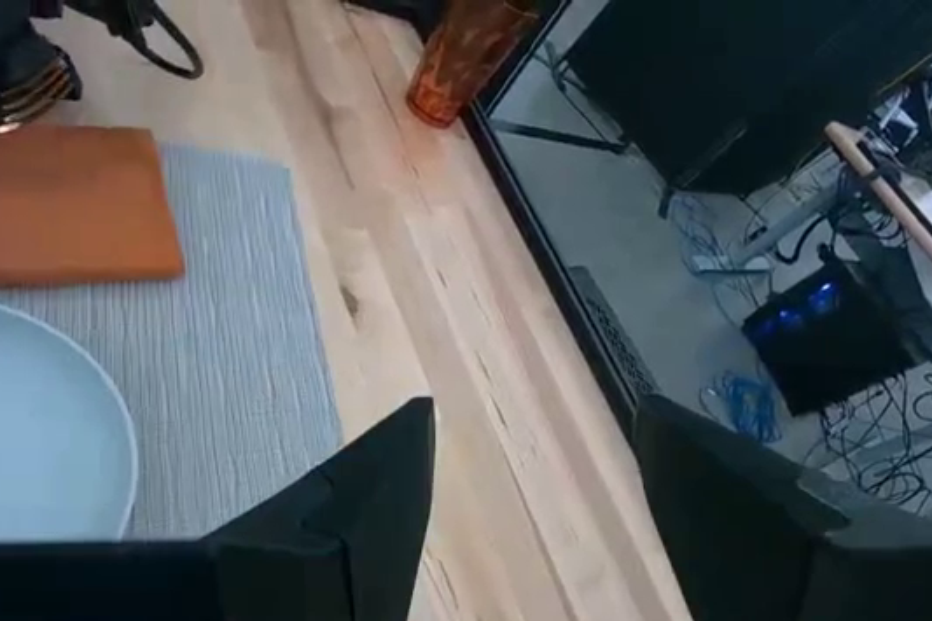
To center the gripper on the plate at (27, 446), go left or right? left
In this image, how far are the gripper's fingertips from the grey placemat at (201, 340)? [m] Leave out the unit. 0.316
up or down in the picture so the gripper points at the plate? down
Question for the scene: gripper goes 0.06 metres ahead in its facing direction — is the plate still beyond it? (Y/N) Y
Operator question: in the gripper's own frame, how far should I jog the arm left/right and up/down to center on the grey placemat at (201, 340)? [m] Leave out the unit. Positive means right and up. (-0.189, -0.086)
